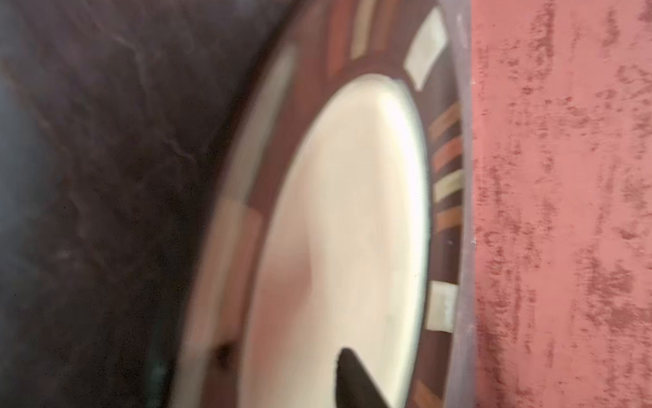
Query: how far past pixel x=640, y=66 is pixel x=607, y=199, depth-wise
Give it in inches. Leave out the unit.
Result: 2.0
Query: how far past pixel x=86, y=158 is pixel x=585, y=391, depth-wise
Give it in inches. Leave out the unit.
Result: 15.3
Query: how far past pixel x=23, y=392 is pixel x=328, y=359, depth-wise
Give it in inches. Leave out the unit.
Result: 3.1
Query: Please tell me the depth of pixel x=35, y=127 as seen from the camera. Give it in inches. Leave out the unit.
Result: 2.3
